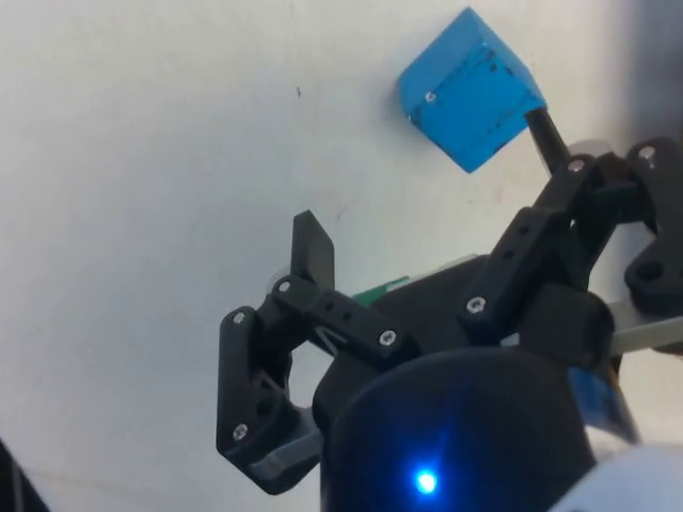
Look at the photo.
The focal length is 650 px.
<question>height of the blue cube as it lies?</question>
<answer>5.4 centimeters</answer>
